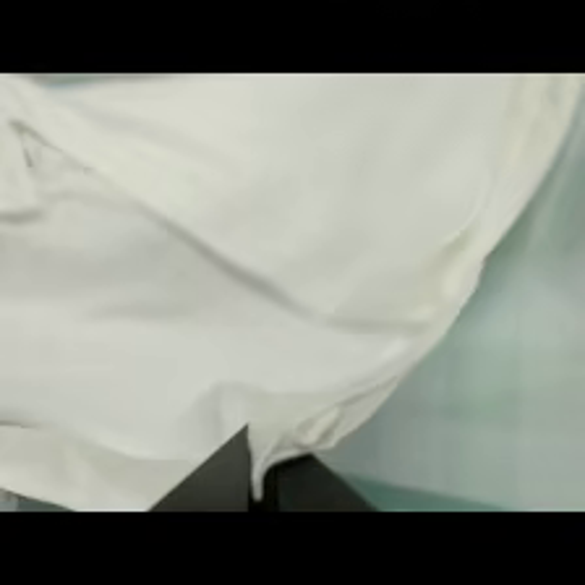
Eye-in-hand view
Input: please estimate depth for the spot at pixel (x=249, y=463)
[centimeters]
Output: about 16.4 cm
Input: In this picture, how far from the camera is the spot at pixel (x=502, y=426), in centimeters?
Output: about 32.0 cm
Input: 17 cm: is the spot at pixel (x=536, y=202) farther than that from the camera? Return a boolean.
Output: true
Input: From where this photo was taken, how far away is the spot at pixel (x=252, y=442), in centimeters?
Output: about 17.8 cm
